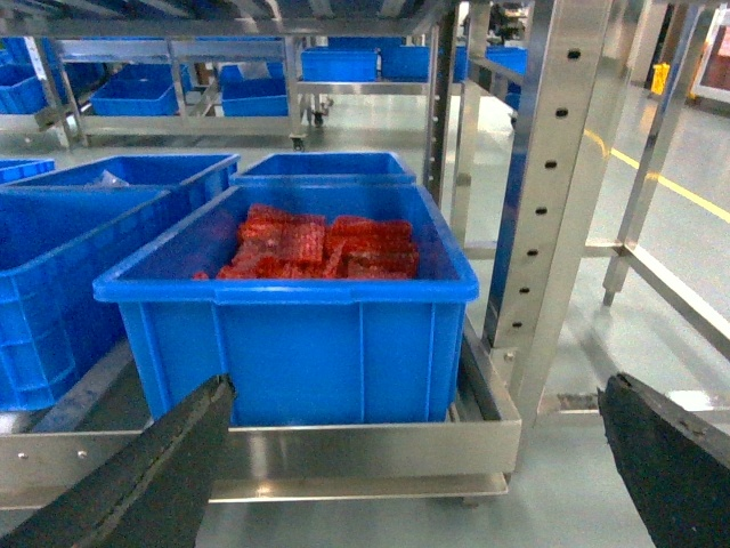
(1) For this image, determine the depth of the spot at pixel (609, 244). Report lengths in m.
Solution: about 1.218 meters
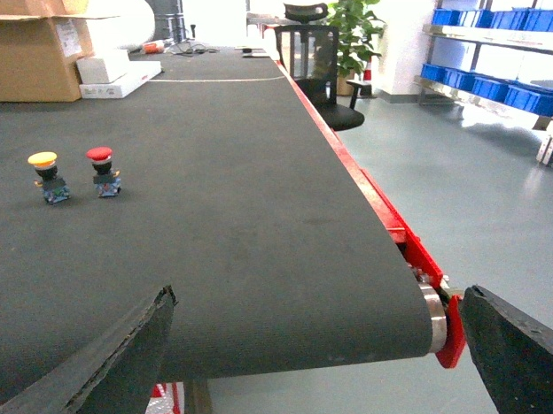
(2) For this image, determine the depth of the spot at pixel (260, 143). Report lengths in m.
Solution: about 0.854 meters
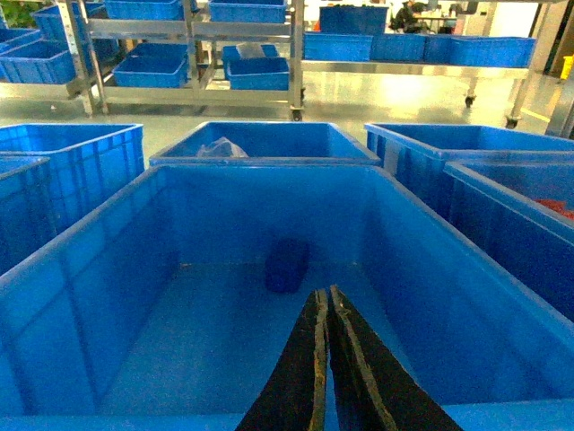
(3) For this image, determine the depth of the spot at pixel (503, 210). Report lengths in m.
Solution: about 0.401 meters
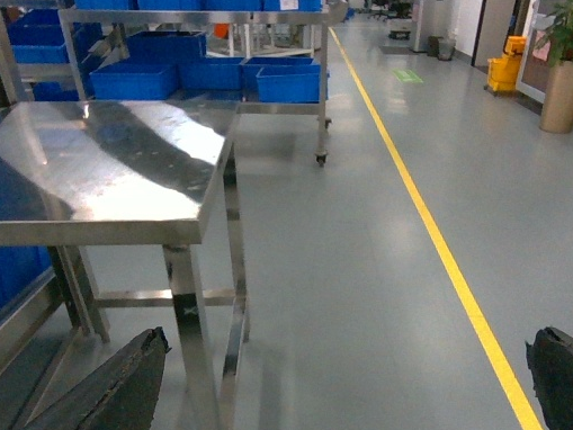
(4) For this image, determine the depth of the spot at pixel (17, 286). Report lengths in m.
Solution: about 1.307 meters
